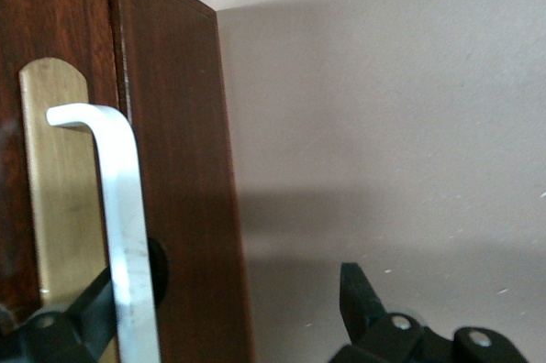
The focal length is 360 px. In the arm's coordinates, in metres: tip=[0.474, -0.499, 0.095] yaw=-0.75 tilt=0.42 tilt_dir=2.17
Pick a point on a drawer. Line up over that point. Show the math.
Drawer: at (17, 61)
Going straight down, the gripper lands at: (302, 229)
Gap right in the picture ≈ -0.060 m
Gap up in the picture ≈ 0.096 m
Picture right, in the arm's axes = (cos(yaw), sin(yaw)) = (cos(-0.75), sin(-0.75)) = (0.732, -0.682)
Picture up, in the arm's axes = (-sin(yaw), cos(yaw)) = (0.682, 0.732)
Move = gap right × picture right + gap up × picture up = -0.060 × (0.732, -0.682) + 0.096 × (0.682, 0.732) = (0.022, 0.111) m
Goal = tip + move = (0.474, -0.499) + (0.022, 0.111) = (0.496, -0.388) m
Length of the move = √(0.022² + 0.111²) = 0.113 m
Already lined up (within 0.02 m)? 0.113 ≥ 0.02, so no
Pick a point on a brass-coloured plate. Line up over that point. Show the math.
Brass-coloured plate: at (58, 199)
Going straight down, the gripper lands at: (302, 229)
Gap right in the picture ≈ -0.052 m
Gap up in the picture ≈ 0.043 m
Picture right, in the arm's axes = (cos(yaw), sin(yaw)) = (cos(-0.75), sin(-0.75)) = (0.732, -0.682)
Picture up, in the arm's axes = (-sin(yaw), cos(yaw)) = (0.682, 0.732)
Move = gap right × picture right + gap up × picture up = -0.052 × (0.732, -0.682) + 0.043 × (0.682, 0.732) = (-0.009, 0.067) m
Goal = tip + move = (0.474, -0.499) + (-0.009, 0.067) = (0.465, -0.432) m
Length of the move = √((-0.009)² + 0.067²) = 0.068 m
Already lined up (within 0.02 m)? 0.068 ≥ 0.02, so no
